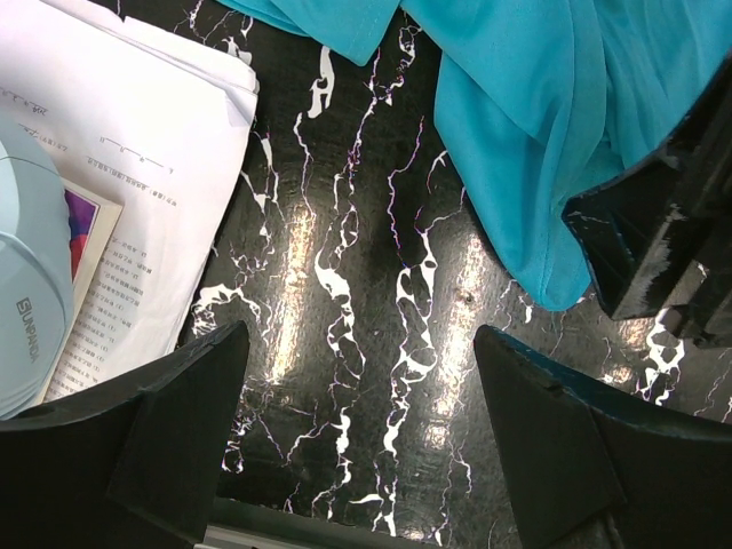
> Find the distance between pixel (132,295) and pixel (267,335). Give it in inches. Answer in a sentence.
I get 3.7 in.
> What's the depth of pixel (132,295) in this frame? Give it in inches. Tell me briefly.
Depth: 11.7 in.
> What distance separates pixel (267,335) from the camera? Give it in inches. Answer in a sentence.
That's 11.8 in.
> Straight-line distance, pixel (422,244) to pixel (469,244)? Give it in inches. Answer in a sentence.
They're about 1.2 in apart.
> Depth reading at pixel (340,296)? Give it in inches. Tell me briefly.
Roughly 11.5 in from the viewpoint.
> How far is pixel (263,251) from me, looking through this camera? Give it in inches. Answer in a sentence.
I'd estimate 11.5 in.
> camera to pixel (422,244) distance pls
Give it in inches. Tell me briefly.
Estimated at 11.2 in.
